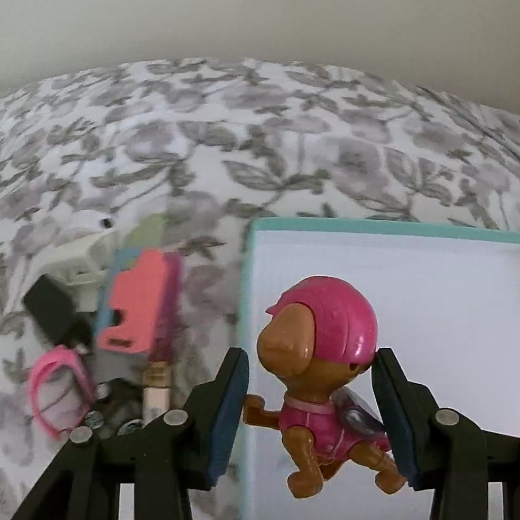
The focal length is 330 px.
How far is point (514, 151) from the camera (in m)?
0.341
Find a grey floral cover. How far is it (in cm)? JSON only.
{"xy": [207, 145], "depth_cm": 28.7}
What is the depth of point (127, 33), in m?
0.342
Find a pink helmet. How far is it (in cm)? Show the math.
Location: (345, 319)
Opposite edges: (294, 284), (373, 357)
Size in pixels = √((373 − 294)² + (357 − 284)²) = 108 px
Real size ≈ 3.4 cm
Depth = focal length × real size / size in pixels = 330 × 3.4 / 108 = 10.4 cm
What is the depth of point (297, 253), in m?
0.238
